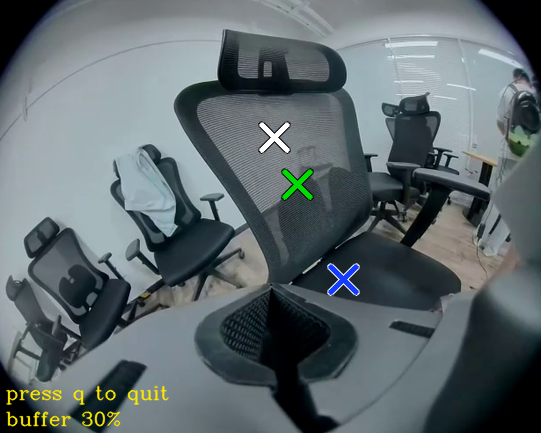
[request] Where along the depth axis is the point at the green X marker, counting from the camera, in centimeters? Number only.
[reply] 29.6
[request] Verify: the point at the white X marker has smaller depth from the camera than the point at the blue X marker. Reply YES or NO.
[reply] YES
